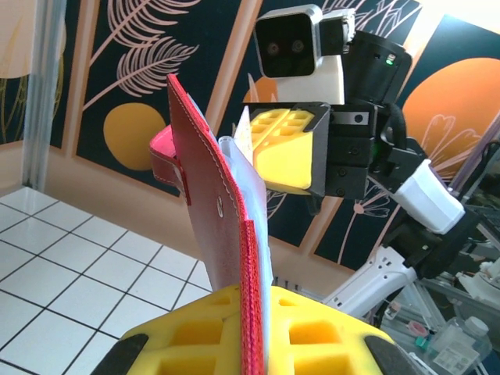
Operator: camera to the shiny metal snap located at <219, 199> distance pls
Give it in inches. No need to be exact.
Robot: about 4 inches
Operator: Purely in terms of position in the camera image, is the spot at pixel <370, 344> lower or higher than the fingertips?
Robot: lower
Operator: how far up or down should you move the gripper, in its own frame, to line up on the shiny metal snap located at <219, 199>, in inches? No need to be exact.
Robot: up 1 inch
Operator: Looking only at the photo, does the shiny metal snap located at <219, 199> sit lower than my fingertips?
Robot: no
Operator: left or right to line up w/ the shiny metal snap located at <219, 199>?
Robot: left
